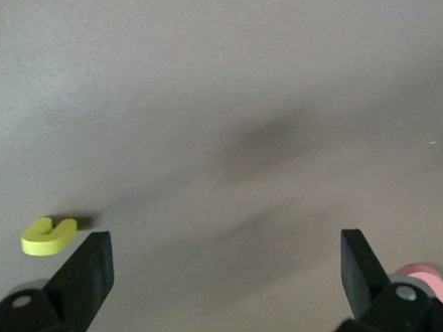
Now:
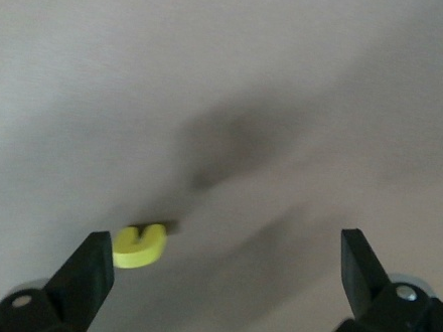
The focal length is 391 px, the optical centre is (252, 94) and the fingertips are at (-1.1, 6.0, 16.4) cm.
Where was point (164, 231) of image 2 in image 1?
[76, 225]
